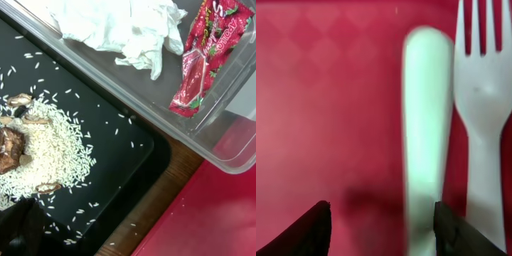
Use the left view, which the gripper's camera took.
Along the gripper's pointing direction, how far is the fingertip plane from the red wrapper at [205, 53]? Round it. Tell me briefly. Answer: Looks like 18 cm.
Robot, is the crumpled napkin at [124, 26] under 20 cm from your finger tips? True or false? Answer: True
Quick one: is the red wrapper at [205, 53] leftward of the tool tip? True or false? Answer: False
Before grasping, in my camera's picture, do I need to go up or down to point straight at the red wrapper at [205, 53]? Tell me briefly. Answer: Nudge it up.
